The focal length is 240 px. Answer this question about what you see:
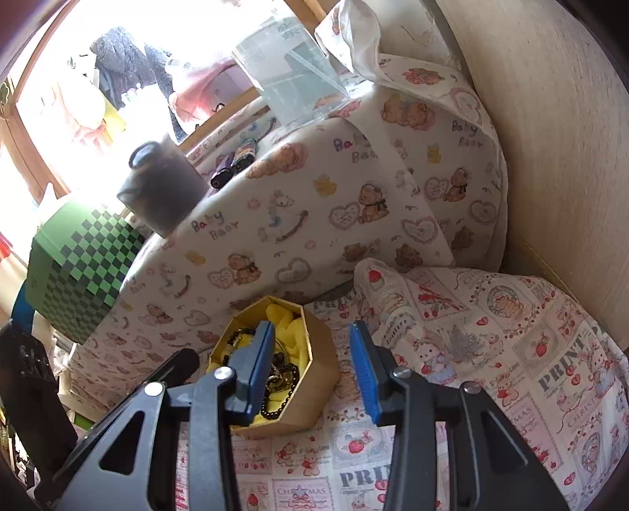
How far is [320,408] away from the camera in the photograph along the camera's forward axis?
0.532 feet

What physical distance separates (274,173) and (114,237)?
0.810 ft

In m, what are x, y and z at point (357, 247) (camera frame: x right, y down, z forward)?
(0.042, -0.018, 0.225)

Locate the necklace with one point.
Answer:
(286, 376)

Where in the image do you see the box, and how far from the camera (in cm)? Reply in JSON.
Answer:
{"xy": [315, 354], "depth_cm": 15.9}

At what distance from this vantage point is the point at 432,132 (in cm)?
15.9

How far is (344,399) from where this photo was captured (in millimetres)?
160

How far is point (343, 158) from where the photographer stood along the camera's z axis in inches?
6.64

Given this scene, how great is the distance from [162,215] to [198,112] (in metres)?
0.208

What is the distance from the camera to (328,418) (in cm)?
15.6

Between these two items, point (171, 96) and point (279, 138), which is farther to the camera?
point (171, 96)

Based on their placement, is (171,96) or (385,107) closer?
(385,107)

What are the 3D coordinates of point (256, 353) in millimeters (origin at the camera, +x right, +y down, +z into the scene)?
(-22, 35, 91)

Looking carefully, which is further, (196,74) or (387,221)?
(196,74)

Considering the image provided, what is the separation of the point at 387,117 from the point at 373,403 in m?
0.180

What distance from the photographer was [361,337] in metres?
0.100

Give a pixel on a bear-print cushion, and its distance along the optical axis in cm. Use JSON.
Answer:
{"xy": [315, 204], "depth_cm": 19.1}

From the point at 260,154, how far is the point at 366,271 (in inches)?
5.32

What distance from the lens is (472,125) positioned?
151 millimetres

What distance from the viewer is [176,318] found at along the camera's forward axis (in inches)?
9.94
